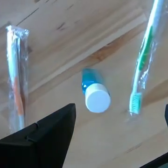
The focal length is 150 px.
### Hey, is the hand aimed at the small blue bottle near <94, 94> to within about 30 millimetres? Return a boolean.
True

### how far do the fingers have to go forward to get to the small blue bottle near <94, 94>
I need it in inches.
Approx. 1.0 inches

